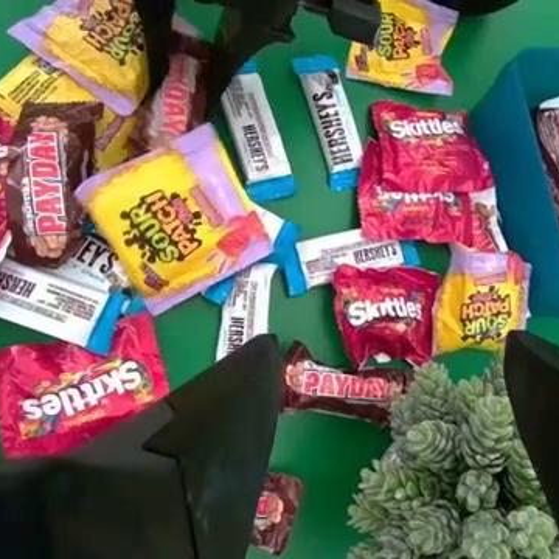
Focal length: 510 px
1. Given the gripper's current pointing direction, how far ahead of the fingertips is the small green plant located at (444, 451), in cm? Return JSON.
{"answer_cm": 8.8}
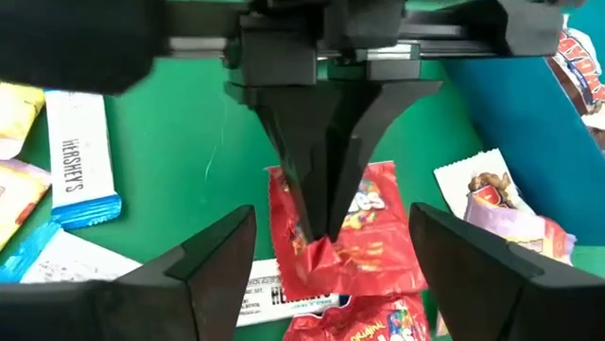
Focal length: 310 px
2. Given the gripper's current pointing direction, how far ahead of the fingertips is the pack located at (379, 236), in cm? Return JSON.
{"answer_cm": 3.7}
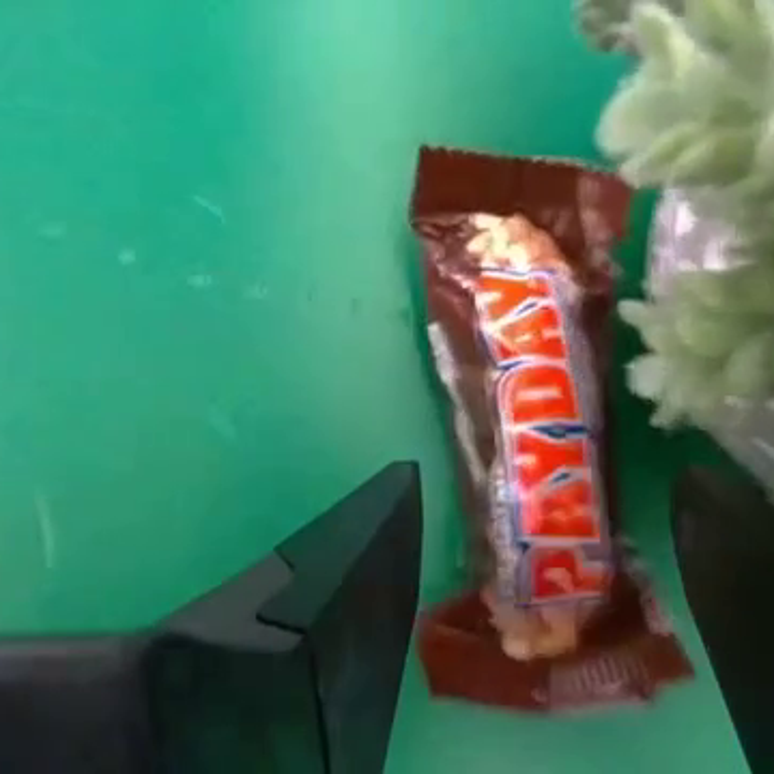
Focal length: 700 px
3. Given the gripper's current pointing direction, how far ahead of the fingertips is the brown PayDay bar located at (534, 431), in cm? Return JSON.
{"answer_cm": 0.8}
